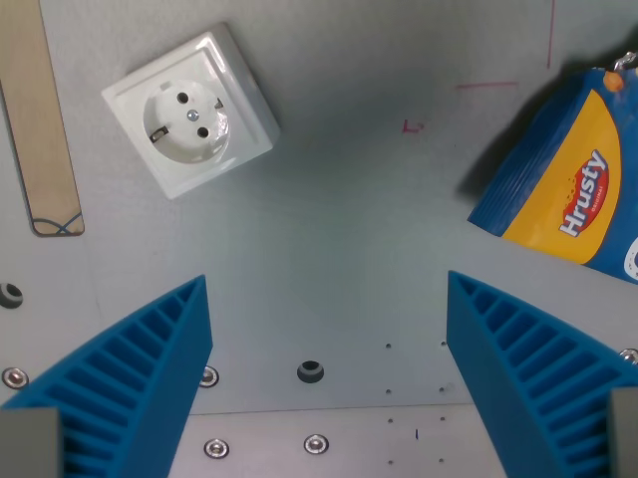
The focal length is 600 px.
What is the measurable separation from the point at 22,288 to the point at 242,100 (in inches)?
7.94

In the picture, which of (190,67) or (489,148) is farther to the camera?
(489,148)

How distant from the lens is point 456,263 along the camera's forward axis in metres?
0.385

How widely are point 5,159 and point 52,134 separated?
0.033 m

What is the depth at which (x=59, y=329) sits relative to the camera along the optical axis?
15.68 inches

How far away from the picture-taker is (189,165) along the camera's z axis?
30.4cm

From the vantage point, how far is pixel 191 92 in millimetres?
295

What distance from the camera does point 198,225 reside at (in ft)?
1.213

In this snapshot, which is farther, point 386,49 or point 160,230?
point 160,230

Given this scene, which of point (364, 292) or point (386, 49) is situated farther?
point (364, 292)

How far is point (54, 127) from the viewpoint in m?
0.342

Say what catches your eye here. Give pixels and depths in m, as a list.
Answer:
- grey metal table (338, 248): 0.379 m

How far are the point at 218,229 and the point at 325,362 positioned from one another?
0.120 meters

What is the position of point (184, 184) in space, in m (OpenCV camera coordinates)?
(-0.070, -0.035, 0.312)

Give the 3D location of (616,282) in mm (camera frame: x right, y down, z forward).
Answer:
(191, 19, 393)

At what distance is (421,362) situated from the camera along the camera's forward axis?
0.417 m

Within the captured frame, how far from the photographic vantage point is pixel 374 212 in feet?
1.210

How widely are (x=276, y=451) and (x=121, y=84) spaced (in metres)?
0.284
